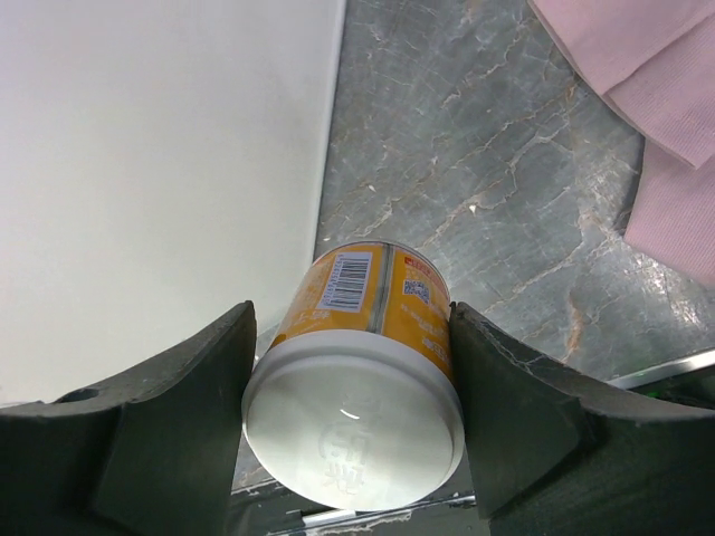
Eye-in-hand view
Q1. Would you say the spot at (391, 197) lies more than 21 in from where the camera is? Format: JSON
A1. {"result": false}

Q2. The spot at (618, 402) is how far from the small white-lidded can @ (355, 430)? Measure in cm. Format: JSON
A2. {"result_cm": 6.9}

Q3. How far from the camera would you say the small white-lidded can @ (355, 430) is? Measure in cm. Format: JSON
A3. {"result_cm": 11.9}

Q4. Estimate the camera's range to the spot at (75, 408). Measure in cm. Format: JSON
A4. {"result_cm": 6.4}

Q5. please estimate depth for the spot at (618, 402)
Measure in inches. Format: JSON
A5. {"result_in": 2.7}

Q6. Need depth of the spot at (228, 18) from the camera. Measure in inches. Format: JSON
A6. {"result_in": 8.4}

